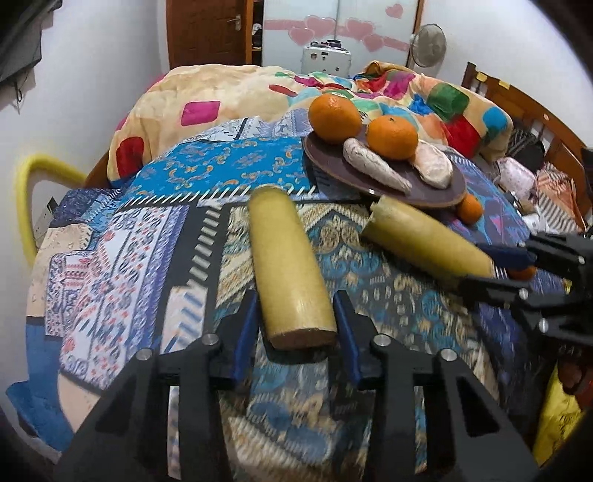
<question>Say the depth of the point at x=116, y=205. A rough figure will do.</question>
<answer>37 cm or so.</answer>
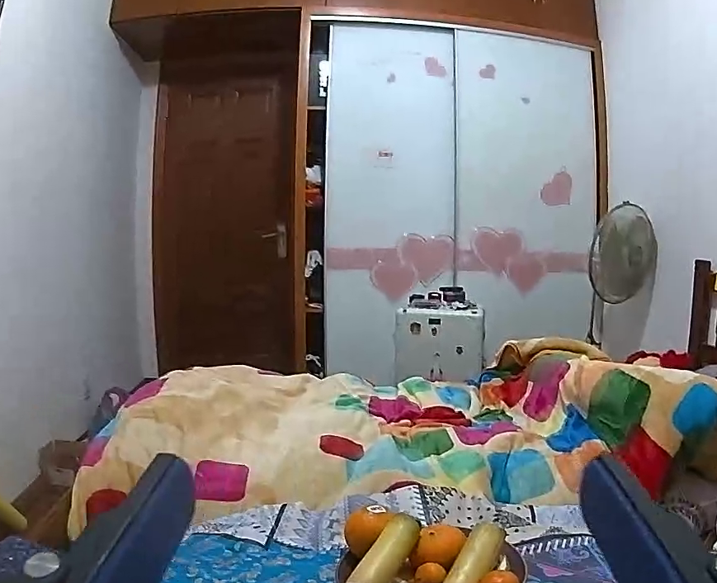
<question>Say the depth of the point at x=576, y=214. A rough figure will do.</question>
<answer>236 cm or so.</answer>
